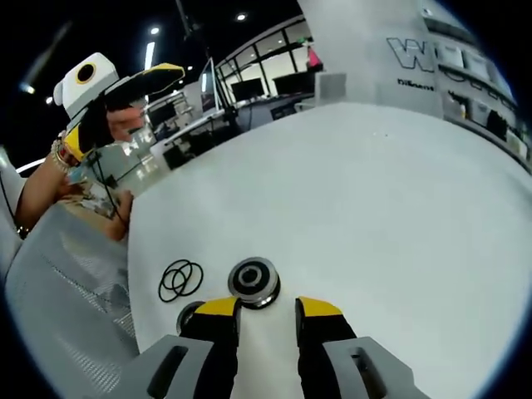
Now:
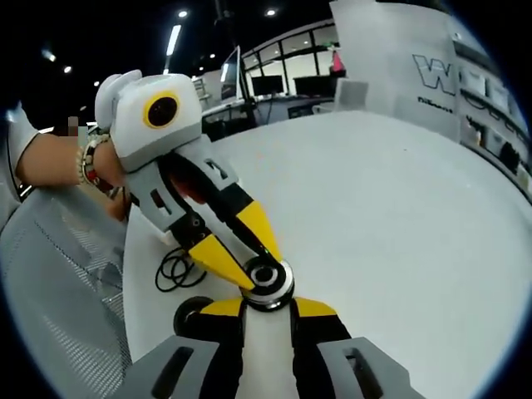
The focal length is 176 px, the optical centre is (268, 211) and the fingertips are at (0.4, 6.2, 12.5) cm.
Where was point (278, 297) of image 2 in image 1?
[266, 294]
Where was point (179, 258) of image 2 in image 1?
[178, 270]
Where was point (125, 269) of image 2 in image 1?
[130, 287]
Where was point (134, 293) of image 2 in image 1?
[140, 307]
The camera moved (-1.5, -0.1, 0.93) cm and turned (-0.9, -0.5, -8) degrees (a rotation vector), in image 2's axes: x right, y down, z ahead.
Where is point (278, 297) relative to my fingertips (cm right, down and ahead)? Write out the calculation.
Same point in image 1: (266, 294)
Lens distortion: too large to triangulate
Estimated depth ≈ 10.9 cm
Right of the camera ≈ 0.7 cm
Down from the camera ≈ 5.8 cm
Offset = (right, down, depth) - fingertips = (0.7, 5.8, 10.9) - (0.4, 6.2, 12.5) = (0.3, -0.4, -1.6) cm
Is that point where the fingertips would close? yes
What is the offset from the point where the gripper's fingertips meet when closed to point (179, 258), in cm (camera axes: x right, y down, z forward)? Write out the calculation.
Same point in image 1: (178, 270)
Lens distortion: too large to triangulate
Estimated depth ≈ 16.7 cm
Right of the camera ≈ -9.5 cm
Down from the camera ≈ 5.1 cm
Offset = (right, down, depth) - fingertips = (-9.5, 5.1, 16.7) - (0.4, 6.2, 12.5) = (-9.9, -1.1, 4.2) cm
Is that point where the fingertips would close? no
